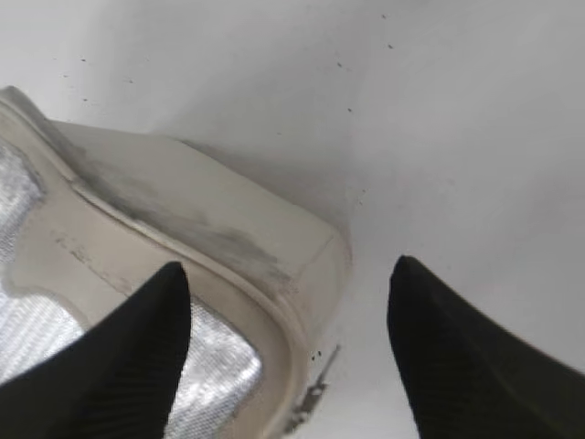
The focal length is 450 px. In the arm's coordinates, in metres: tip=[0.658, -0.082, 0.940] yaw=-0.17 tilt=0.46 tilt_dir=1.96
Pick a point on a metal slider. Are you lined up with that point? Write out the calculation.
Metal slider: at (311, 398)
Spot straight below the gripper: (351, 234)
Gap right in the picture ~ -0.026 m
Gap up in the picture ~ -0.106 m
Picture right, in the arm's axes = (cos(yaw), sin(yaw)) = (cos(-0.17), sin(-0.17)) = (0.986, -0.169)
Picture up, in the arm's axes = (-sin(yaw), cos(yaw)) = (0.169, 0.986)
Move = gap right * picture right + gap up * picture up = -0.026 * (0.986, -0.169) + (-0.106) * (0.169, 0.986) = (-0.044, -0.100) m
New position = tip + move = (0.658, -0.082) + (-0.044, -0.100) = (0.614, -0.182) m
Distance to move = sqrt((-0.044)**2 + (-0.100)**2) = 0.109 m
Lined up (within 0.02 m)? 0.109 >= 0.02, so no
